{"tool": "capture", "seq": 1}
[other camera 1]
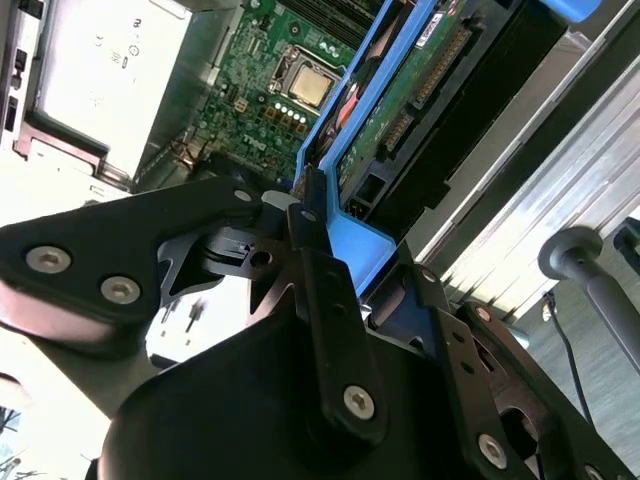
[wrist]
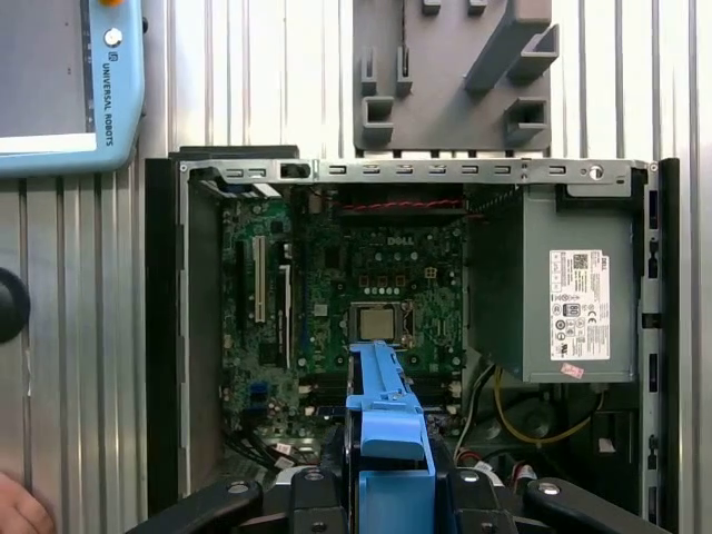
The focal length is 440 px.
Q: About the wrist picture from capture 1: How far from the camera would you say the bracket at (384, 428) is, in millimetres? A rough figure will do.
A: 124 mm
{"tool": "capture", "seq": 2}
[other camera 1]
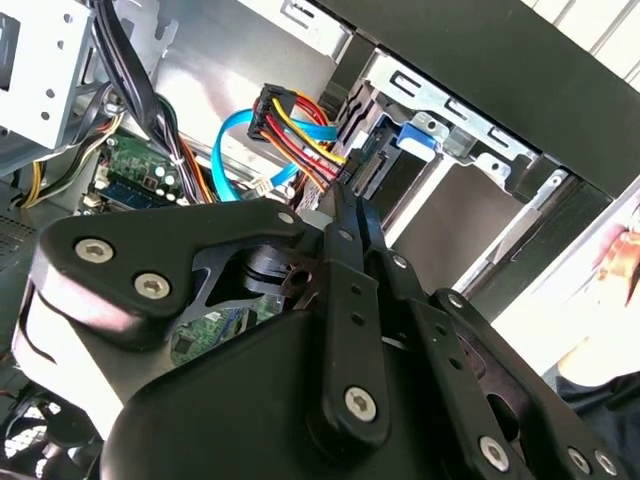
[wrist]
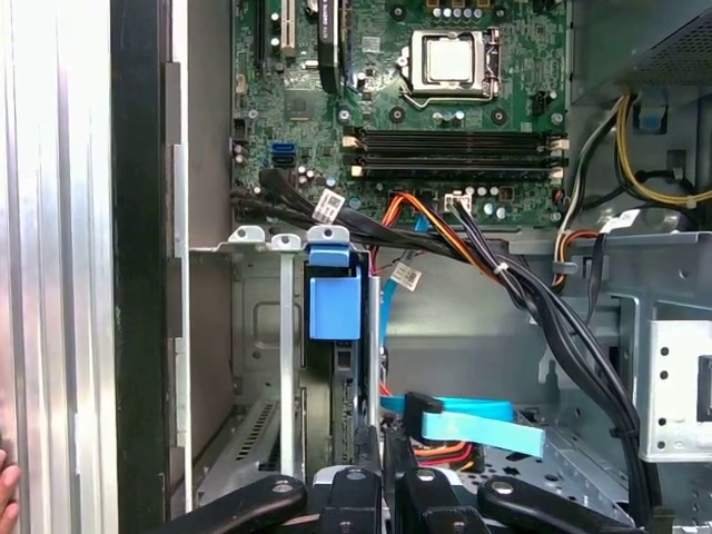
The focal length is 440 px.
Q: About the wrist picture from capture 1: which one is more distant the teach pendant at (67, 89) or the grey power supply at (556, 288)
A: The teach pendant
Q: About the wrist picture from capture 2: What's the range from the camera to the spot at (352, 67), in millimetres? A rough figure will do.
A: 319 mm
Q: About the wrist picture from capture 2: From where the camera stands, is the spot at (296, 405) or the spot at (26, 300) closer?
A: The spot at (296, 405)
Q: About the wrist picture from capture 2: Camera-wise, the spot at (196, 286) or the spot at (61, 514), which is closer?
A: The spot at (196, 286)
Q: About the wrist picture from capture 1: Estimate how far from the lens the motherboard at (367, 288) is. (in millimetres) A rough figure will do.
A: 440 mm
